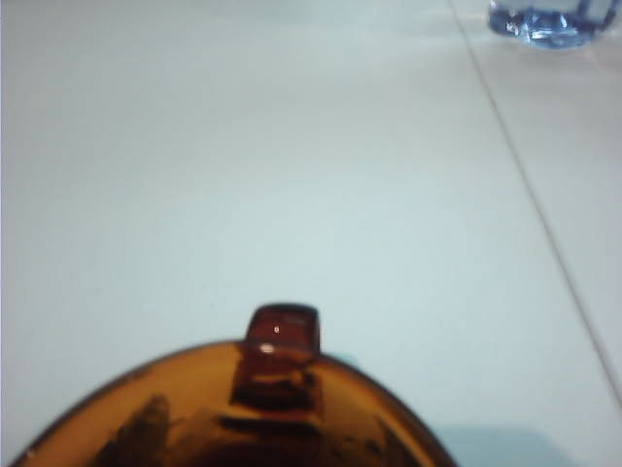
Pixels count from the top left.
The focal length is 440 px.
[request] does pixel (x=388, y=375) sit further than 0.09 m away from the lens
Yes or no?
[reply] yes
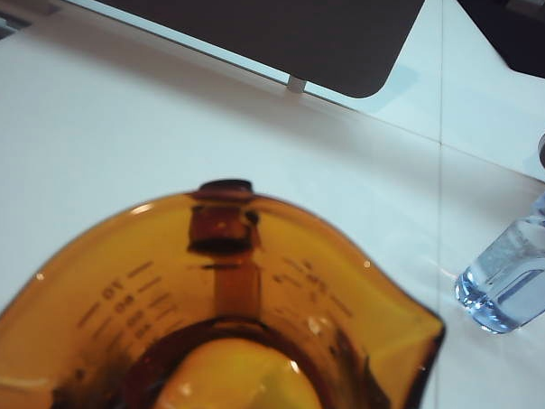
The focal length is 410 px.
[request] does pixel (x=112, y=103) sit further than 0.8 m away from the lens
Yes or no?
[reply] no
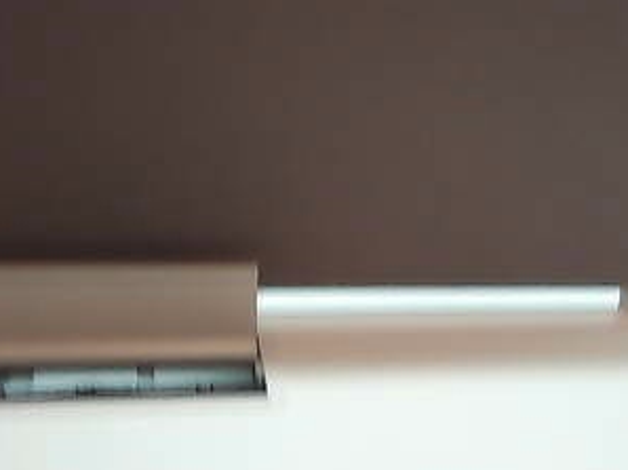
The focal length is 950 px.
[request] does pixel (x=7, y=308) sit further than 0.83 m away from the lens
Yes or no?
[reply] no
